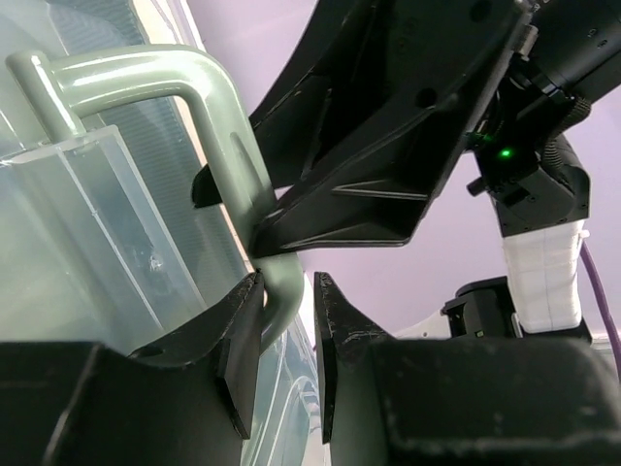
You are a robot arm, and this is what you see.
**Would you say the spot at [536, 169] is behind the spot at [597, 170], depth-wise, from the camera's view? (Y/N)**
N

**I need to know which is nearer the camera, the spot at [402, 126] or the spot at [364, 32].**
spot at [402, 126]

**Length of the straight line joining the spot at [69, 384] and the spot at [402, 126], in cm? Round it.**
12

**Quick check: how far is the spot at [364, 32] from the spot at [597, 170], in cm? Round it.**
66

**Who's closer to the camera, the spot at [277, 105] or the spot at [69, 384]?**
spot at [69, 384]

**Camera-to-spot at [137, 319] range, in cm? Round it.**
14

